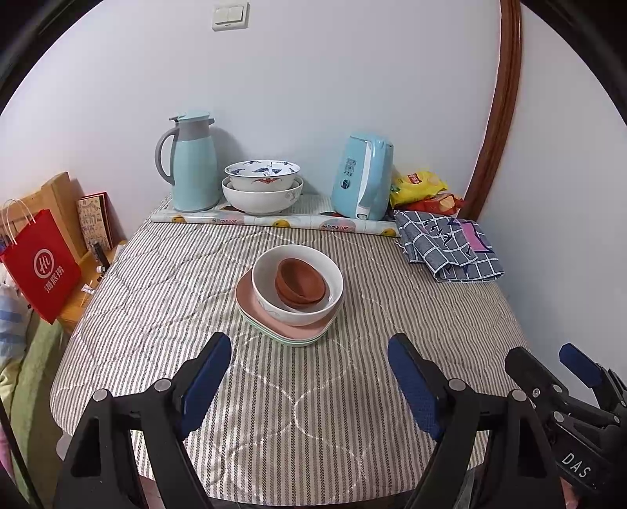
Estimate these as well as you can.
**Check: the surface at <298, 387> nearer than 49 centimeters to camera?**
Yes

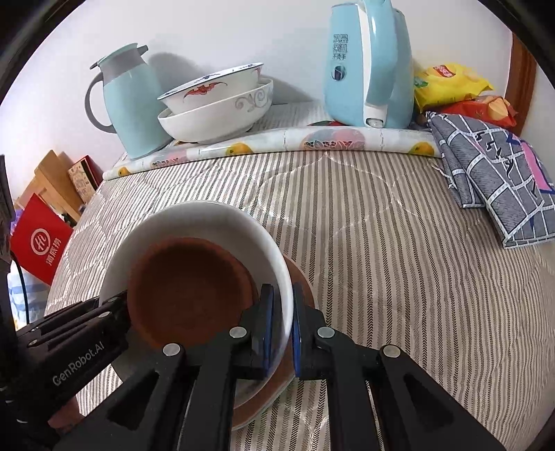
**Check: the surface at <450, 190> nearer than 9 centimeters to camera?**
No

